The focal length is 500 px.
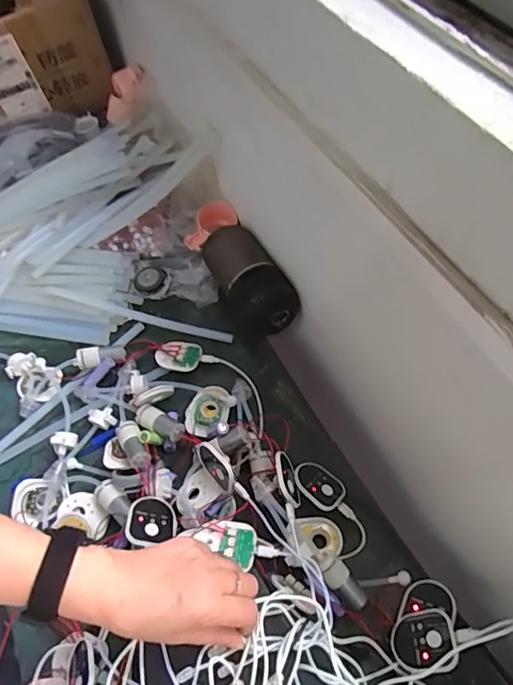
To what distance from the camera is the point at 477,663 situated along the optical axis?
46.9 centimetres

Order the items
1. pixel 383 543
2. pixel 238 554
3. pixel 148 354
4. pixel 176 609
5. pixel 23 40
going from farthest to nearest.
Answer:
pixel 23 40
pixel 148 354
pixel 383 543
pixel 238 554
pixel 176 609

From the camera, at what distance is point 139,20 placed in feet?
2.88

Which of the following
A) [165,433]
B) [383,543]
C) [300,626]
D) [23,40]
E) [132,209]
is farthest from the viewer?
[23,40]

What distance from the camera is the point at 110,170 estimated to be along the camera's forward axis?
2.667 feet

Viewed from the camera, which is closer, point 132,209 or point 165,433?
point 165,433

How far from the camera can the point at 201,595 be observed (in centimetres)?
35.2

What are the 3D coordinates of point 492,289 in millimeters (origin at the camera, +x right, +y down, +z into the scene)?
(158, -35, 334)

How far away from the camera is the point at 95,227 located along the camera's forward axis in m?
0.79

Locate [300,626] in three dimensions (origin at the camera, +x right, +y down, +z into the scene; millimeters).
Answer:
(36, 236, 405)

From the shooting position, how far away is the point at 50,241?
2.573ft

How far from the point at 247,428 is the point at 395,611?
0.24 meters

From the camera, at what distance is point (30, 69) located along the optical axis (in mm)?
962

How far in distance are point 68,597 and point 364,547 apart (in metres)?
0.31

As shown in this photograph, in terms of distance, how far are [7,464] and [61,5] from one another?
2.697ft

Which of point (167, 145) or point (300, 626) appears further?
point (167, 145)

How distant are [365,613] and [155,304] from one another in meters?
0.49

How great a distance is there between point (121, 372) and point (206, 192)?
0.33 metres

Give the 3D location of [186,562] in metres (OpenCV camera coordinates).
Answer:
(-0.052, 0.165, 0.369)

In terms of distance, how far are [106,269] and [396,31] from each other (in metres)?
0.53

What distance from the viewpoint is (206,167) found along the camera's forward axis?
79.1 cm

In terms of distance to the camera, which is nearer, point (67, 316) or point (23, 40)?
point (67, 316)

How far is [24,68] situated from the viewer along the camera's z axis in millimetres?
956
